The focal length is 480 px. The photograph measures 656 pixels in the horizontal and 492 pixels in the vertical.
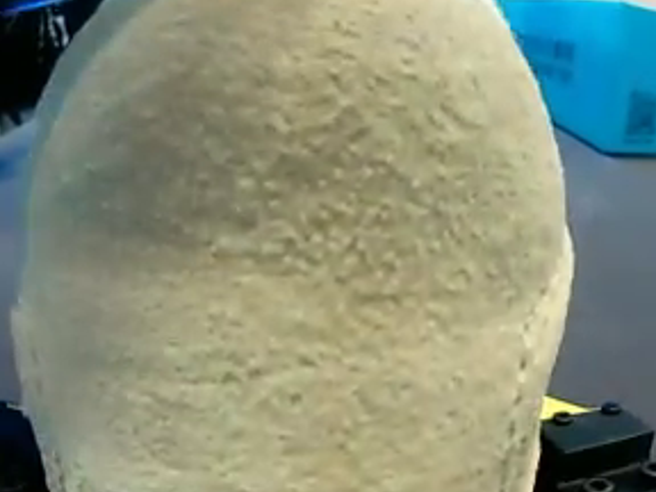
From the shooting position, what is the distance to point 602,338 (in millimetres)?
174

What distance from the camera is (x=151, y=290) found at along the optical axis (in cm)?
5.2

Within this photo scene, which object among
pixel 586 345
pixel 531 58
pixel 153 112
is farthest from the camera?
pixel 531 58

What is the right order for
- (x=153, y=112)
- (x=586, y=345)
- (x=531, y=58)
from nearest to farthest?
(x=153, y=112) → (x=586, y=345) → (x=531, y=58)

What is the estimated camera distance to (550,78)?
468mm

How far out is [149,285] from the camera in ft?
0.172

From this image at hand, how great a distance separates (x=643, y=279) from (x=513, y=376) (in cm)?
20.5

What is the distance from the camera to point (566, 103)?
44.4 cm

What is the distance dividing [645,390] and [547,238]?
134mm

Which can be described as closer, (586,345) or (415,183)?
(415,183)

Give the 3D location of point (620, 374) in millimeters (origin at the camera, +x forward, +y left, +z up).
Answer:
(154, -111, -51)

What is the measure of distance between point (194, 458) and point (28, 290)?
0.112 feet

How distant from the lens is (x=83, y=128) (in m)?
0.053

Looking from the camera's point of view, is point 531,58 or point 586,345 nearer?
point 586,345

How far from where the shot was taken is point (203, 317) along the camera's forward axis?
0.169 ft

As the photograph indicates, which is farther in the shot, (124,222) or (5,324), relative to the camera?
(5,324)

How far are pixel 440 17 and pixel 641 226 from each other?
28.1 centimetres

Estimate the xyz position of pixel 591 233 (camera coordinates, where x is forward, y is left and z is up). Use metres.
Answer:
(0.255, -0.157, 0.005)

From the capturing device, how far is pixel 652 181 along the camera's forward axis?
0.334 meters

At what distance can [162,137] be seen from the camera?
51 mm

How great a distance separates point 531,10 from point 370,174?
0.560 metres

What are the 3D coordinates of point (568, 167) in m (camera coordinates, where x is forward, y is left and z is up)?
(0.360, -0.200, 0.062)

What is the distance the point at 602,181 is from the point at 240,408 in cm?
36.7
